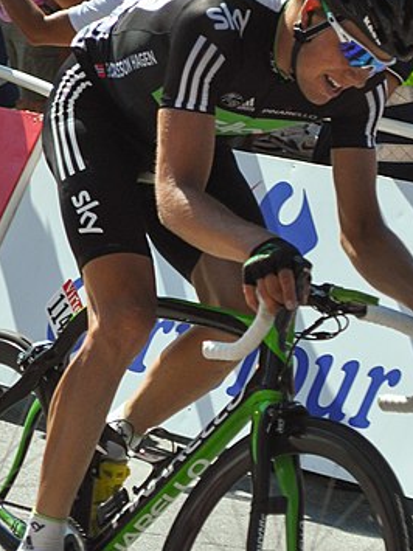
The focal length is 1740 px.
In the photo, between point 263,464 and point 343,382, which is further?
point 343,382

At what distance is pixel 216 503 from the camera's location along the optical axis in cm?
414

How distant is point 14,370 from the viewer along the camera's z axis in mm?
4749

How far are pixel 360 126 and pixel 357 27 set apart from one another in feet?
1.79

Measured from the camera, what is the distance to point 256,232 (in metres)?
3.93

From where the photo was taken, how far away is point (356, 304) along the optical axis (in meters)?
3.93

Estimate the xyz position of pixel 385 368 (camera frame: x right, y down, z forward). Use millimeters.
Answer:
(730, 379, 7089)

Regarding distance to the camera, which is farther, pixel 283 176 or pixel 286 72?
pixel 283 176

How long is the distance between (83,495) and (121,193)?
0.78 meters

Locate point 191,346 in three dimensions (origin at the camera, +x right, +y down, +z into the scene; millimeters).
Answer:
(-38, 186, 4535)

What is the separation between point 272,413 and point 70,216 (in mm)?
824

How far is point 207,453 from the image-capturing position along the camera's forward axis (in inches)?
166

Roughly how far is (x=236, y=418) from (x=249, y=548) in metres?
0.32

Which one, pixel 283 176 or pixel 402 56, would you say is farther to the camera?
pixel 283 176

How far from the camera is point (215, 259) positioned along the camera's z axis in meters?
4.60

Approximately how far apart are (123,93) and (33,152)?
12.2 ft

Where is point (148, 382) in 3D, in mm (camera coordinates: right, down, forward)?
(-154, 284, 4603)

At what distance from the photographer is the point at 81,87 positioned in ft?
15.3

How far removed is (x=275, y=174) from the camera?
7605mm

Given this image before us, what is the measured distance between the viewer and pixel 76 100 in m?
4.65

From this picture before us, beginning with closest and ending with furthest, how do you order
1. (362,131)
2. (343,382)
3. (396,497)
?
(396,497)
(362,131)
(343,382)

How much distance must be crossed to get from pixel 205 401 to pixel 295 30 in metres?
3.58

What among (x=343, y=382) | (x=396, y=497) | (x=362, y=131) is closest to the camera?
(x=396, y=497)
